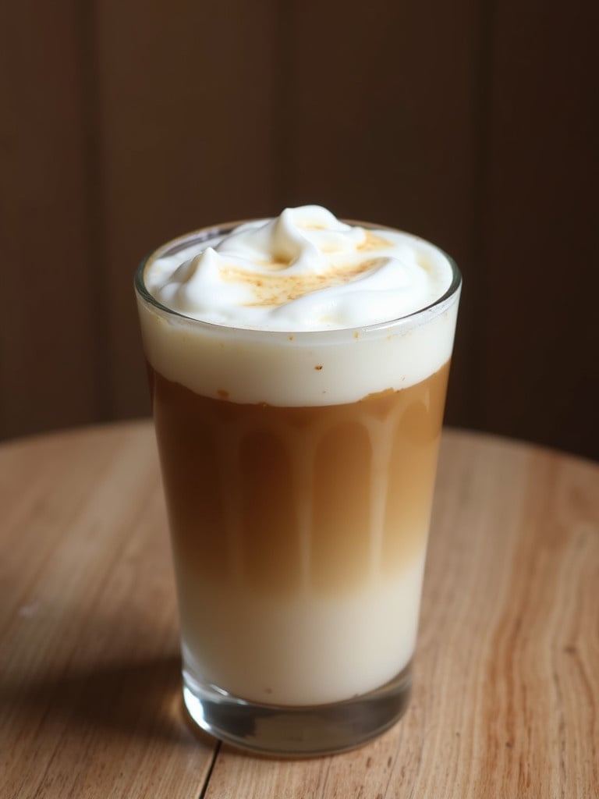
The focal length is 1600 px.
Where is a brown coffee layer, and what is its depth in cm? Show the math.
Pixel: (299, 486)
Opposite edges: (167, 491), (433, 481)
Size in the image = √((433 - 167)² + (491 - 481)²) = 266 px
True size ≈ 7.0 cm
Distance from the camera = focal length · true size / size in the image = 1600 · 7.0 / 266 = 42.1 cm
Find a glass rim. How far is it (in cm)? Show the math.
Pixel: (297, 334)
Opposite edges: (134, 278), (455, 298)
Size in the image = √((455 - 134)² + (298 - 278)²) = 322 px
True size ≈ 8.3 cm
Distance from the camera = focal length · true size / size in the image = 1600 · 8.3 / 322 = 41.2 cm
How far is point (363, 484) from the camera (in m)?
0.42
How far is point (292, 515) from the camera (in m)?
0.42
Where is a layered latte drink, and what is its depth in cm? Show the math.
Pixel: (296, 462)
Opposite edges: (292, 750), (300, 210)
Size in the image = √((300 - 292)² + (750 - 210)²) = 540 px
True size ≈ 14.2 cm
Distance from the camera = focal length · true size / size in the image = 1600 · 14.2 / 540 = 42.1 cm
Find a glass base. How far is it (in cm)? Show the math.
Pixel: (296, 719)
Opposite edges: (194, 720), (403, 711)
Size in the image = √((403 - 194)² + (720 - 711)²) = 209 px
True size ≈ 5.8 cm
Distance from the camera = focal length · true size / size in the image = 1600 · 5.8 / 209 = 44.4 cm
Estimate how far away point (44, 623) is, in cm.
50.2
